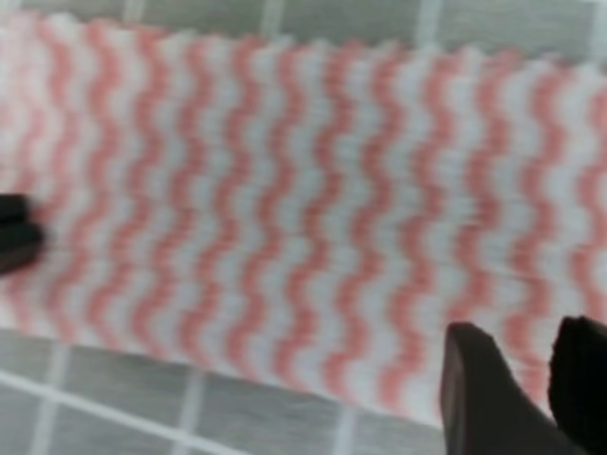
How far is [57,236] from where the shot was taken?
18.3cm

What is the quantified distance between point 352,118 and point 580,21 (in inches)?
2.70

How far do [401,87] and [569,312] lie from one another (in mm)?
77

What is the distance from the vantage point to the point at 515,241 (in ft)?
0.512

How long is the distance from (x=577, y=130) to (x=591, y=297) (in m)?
0.045

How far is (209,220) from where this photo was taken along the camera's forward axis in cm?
17.3

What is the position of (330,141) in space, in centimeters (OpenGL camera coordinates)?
(1.1, 3.0, -16.9)

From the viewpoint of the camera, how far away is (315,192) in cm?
16.8

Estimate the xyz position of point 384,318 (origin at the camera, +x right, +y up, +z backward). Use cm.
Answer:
(2.5, -2.0, -15.7)

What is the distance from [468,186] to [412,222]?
1.8 cm

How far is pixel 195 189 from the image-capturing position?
175 mm

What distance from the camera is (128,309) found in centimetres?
17.0

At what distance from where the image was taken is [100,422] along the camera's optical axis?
181mm

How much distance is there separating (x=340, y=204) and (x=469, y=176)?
3.7 cm

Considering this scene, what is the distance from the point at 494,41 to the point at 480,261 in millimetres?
64

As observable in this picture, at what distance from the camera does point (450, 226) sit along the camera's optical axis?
16.0 centimetres

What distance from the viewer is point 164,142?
0.179 meters

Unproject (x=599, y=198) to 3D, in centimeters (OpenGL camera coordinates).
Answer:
(8.1, 1.2, -15.4)
